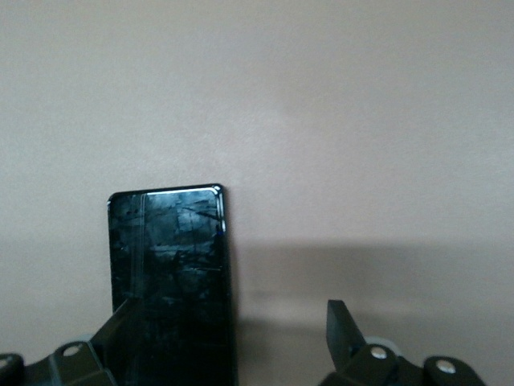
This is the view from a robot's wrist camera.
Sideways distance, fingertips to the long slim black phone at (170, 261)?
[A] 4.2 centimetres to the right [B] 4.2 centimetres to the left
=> [B]
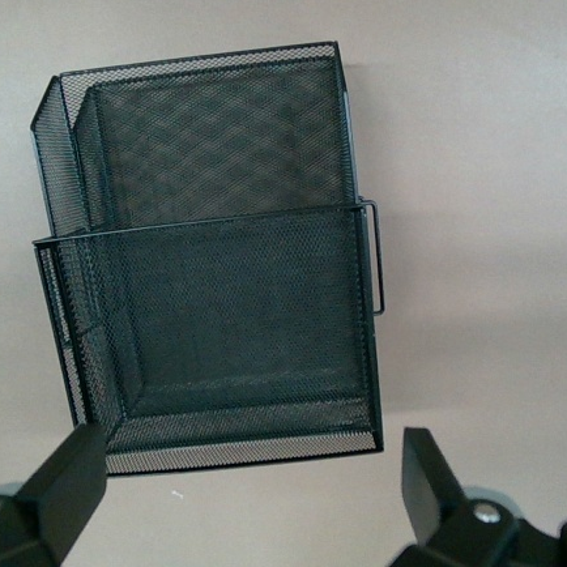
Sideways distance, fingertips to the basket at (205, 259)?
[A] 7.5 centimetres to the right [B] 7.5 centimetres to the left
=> [B]
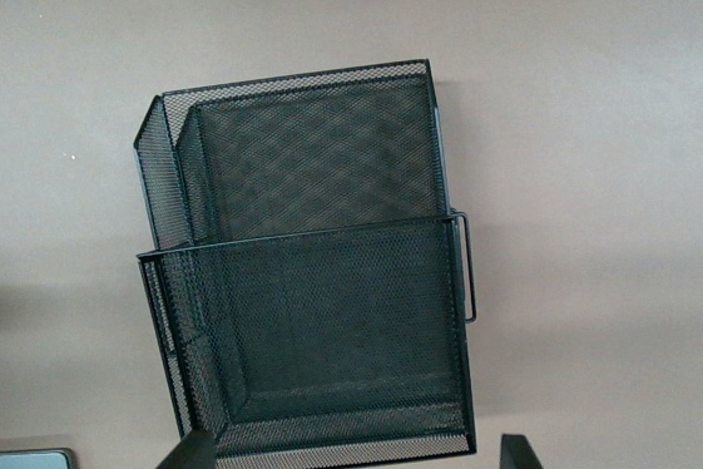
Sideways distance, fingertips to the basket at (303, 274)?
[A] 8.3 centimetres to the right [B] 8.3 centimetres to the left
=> [B]
